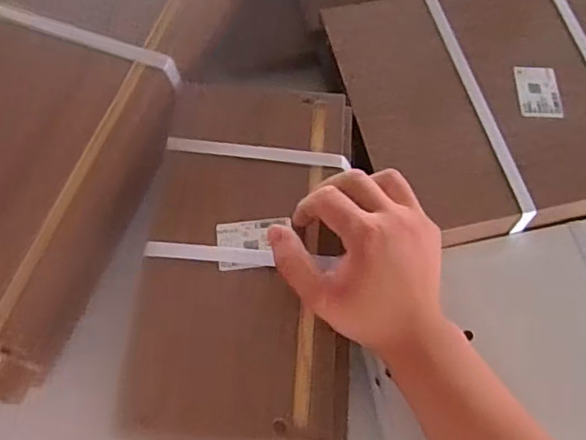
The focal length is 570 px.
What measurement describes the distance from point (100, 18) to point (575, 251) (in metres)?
0.48

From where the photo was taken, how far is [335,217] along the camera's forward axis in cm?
40.5

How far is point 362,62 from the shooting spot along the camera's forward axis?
56.7 centimetres

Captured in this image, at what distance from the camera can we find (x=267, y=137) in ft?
1.65

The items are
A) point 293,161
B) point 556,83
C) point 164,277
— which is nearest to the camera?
point 164,277

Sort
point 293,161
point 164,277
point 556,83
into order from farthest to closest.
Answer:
point 556,83, point 293,161, point 164,277

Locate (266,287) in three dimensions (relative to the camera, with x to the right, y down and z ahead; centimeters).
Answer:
(-2.0, 5.2, 43.4)

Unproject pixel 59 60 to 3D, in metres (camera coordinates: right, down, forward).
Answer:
(-0.200, -0.137, 0.495)

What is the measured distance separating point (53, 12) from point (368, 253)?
37.8cm

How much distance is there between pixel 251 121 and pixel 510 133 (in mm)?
242

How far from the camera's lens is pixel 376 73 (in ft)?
1.84

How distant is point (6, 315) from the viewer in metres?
0.42

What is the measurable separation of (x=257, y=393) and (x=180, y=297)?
0.299 feet

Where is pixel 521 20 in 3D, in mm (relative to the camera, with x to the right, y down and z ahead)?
(229, -200, 560)

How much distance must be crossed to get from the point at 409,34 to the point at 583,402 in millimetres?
374

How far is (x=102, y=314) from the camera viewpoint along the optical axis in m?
0.56

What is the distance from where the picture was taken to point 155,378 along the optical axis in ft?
1.36

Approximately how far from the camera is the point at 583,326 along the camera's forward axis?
480 mm

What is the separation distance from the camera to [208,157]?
1.584 ft

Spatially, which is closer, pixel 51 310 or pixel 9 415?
pixel 51 310

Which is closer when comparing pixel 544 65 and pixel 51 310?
pixel 51 310

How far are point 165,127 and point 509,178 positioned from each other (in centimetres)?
30.5

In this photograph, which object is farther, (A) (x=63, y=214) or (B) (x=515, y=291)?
(B) (x=515, y=291)
